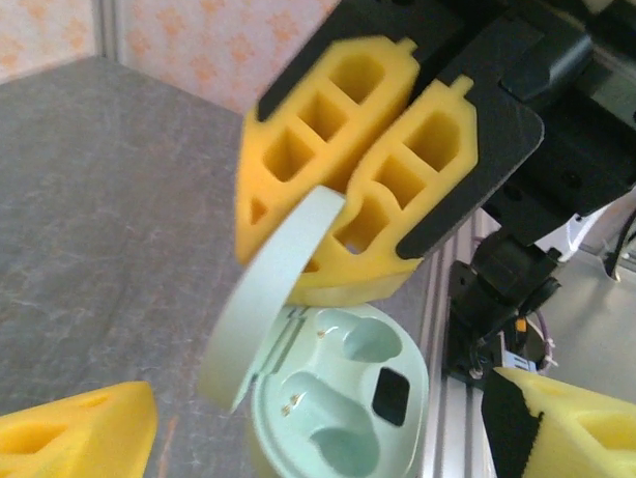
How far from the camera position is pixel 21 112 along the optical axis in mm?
579

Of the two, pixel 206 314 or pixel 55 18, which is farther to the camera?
pixel 55 18

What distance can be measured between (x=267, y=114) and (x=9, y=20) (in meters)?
0.750

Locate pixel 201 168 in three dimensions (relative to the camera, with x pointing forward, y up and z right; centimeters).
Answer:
(60.2, 10.5, -17.3)

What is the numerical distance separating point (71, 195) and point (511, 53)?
1.735 ft

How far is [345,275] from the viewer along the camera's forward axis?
89mm

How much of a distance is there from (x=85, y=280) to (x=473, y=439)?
0.423 metres

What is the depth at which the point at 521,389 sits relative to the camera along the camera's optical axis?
76 millimetres

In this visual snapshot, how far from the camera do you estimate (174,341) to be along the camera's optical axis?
0.390m

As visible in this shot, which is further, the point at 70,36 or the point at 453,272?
the point at 70,36

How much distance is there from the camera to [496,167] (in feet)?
0.277

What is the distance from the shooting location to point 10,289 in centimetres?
38.0

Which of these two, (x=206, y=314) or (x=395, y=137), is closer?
(x=395, y=137)

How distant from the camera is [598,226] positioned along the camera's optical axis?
693 mm

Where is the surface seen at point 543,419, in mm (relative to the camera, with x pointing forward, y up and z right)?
(69, -31, 38)

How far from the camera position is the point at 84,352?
1.173ft

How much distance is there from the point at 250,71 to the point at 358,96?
722 millimetres
